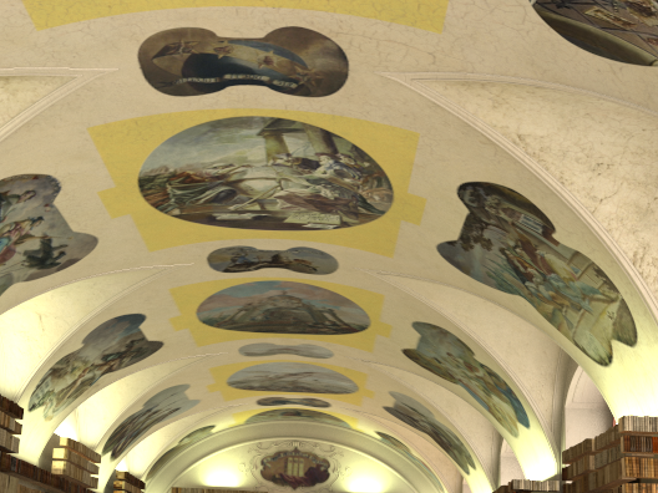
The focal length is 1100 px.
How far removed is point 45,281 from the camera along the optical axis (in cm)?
1842

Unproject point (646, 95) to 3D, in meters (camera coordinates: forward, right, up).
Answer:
(10.89, 2.98, 1.41)

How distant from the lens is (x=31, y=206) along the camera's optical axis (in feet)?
51.3

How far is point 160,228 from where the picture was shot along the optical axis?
18.2 meters

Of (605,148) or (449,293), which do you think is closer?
(605,148)

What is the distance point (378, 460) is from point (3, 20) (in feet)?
97.1

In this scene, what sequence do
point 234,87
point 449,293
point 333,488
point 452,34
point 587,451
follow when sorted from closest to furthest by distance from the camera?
point 452,34, point 234,87, point 587,451, point 449,293, point 333,488

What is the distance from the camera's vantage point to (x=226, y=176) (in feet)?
53.8

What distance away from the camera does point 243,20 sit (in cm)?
1206

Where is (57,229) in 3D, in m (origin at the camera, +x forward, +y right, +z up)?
(16.80, -4.17, 0.27)

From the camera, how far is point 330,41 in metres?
12.4

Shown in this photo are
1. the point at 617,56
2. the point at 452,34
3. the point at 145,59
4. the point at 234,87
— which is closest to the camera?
the point at 617,56

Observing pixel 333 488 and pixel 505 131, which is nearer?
pixel 505 131

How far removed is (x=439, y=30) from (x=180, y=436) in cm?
2702

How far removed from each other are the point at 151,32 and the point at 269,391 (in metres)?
22.6

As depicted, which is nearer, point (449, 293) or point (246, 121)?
point (246, 121)

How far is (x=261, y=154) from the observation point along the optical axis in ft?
51.4

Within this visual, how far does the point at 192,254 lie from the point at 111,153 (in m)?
5.04

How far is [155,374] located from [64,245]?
37.2ft

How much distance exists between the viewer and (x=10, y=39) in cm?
1168

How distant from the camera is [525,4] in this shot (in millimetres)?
10637

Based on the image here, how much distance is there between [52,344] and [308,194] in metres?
7.27

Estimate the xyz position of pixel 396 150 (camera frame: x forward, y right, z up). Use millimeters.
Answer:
(14788, 878, 1258)
